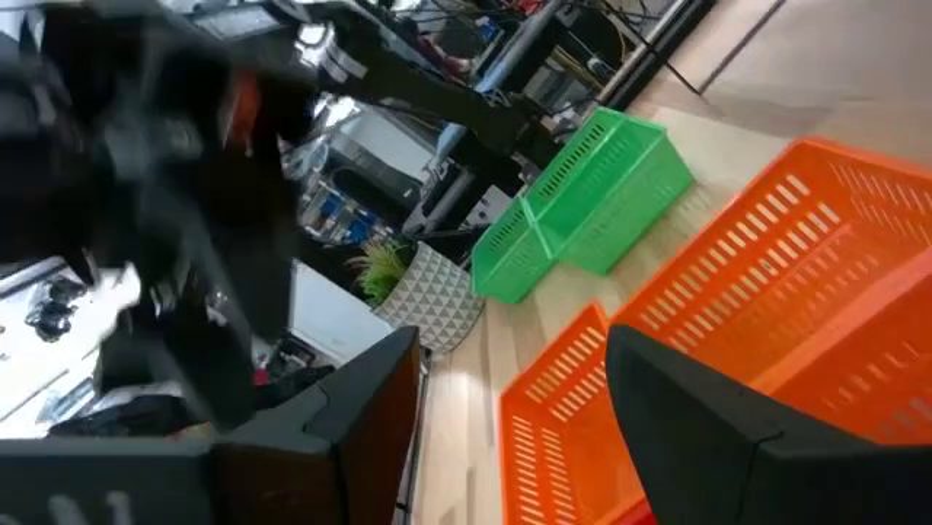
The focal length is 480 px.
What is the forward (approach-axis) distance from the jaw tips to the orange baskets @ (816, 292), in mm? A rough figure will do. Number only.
153
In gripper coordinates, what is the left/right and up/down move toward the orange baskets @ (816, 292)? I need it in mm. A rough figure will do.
187 to the right / 54 down
